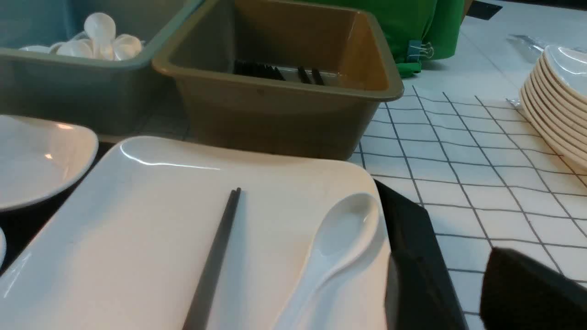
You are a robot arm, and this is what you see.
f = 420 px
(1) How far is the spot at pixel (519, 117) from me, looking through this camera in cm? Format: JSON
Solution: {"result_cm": 59.6}
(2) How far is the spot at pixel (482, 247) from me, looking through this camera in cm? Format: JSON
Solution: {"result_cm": 36.1}
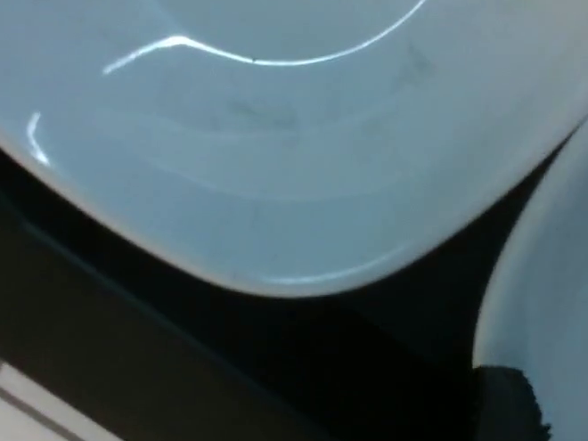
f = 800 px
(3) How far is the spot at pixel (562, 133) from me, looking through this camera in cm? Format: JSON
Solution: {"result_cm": 12.2}
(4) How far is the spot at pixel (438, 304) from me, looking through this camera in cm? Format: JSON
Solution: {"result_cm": 15.8}
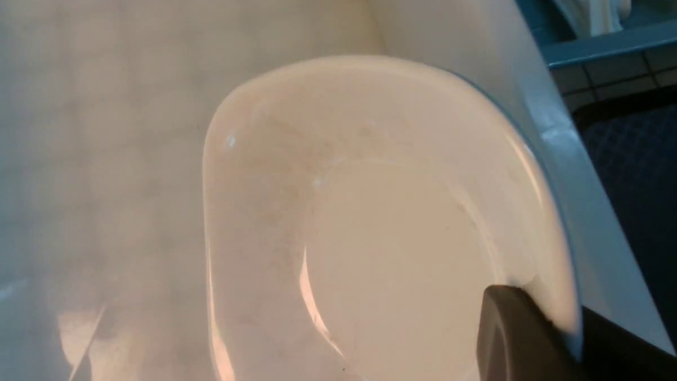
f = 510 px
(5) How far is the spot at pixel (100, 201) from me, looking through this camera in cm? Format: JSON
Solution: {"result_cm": 37.1}
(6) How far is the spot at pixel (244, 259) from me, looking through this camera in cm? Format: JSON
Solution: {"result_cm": 16.8}
